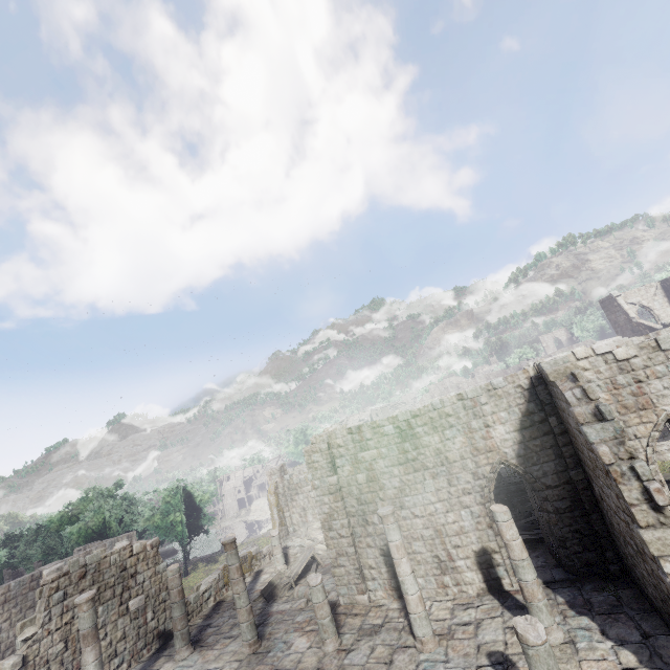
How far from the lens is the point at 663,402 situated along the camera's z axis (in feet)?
35.7

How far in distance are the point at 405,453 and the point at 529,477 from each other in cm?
450

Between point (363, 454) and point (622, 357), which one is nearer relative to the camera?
point (622, 357)

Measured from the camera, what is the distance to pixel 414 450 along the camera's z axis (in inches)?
549

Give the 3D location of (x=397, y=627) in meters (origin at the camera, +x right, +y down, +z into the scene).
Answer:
(2.16, 10.15, 11.62)

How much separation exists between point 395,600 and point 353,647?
2811mm

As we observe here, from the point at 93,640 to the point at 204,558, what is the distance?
32.3 metres

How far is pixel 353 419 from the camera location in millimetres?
78750

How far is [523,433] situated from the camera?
40.6 ft

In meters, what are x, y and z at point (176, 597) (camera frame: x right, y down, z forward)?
(-6.75, 11.17, 14.27)

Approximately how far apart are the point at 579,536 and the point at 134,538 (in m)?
30.7

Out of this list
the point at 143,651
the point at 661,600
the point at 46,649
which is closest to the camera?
the point at 661,600

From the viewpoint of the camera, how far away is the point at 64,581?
13344 mm

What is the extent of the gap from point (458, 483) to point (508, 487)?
10.0 m

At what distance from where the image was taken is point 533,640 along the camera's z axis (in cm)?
635

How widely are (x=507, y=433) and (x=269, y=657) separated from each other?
11767 millimetres

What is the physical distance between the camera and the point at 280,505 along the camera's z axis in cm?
2603

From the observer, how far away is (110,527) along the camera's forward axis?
34719 millimetres

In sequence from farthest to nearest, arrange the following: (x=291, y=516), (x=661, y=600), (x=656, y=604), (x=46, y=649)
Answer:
1. (x=291, y=516)
2. (x=46, y=649)
3. (x=656, y=604)
4. (x=661, y=600)

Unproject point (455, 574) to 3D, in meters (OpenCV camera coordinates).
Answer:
(4.57, 9.05, 12.67)

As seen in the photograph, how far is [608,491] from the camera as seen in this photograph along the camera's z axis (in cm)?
831

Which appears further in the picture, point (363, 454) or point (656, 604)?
point (363, 454)

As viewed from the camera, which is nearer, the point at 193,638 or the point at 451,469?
the point at 451,469
